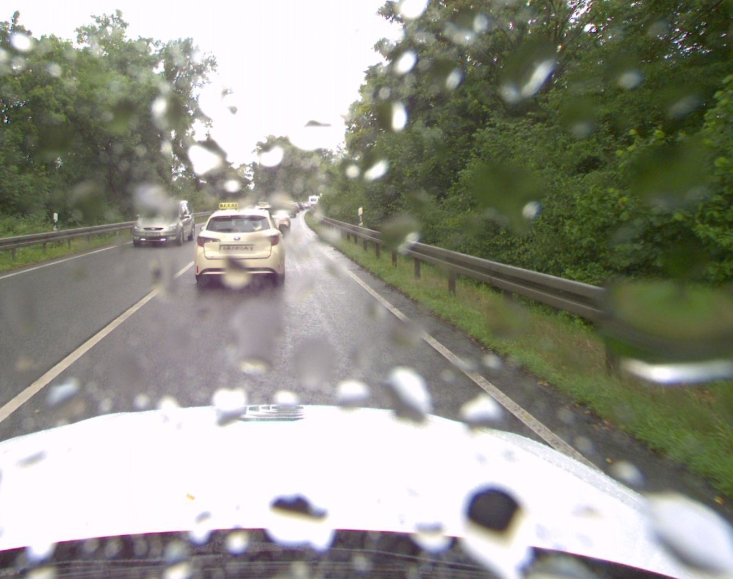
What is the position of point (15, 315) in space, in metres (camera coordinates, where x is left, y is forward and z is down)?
(4.93, 6.87, 0.43)

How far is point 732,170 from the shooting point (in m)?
6.41

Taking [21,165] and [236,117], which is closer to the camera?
[21,165]

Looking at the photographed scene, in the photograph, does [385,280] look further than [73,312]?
Yes

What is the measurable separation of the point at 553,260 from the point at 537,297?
11.1 feet

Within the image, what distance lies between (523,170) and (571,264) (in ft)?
8.02

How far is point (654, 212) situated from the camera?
6.78 metres

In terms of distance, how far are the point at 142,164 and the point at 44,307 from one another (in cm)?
2780

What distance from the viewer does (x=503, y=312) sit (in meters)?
7.24

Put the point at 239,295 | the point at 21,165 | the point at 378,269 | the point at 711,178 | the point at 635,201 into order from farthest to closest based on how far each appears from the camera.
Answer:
the point at 21,165
the point at 378,269
the point at 239,295
the point at 635,201
the point at 711,178

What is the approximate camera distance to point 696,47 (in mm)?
13152

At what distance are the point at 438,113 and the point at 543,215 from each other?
1015 cm

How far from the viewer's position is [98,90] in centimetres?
2245

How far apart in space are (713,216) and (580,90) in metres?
5.90

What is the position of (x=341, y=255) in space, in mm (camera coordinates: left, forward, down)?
(829, 15858, -981)

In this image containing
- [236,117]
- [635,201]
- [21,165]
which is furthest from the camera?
[236,117]

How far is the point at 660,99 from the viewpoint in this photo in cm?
1085

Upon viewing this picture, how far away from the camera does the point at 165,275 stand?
11.3m

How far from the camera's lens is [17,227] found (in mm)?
17064

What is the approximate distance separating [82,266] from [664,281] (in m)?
11.7

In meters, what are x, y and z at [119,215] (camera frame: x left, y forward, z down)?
(14.53, 29.17, -4.10)

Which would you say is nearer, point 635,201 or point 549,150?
point 635,201

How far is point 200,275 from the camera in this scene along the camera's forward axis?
9468 millimetres
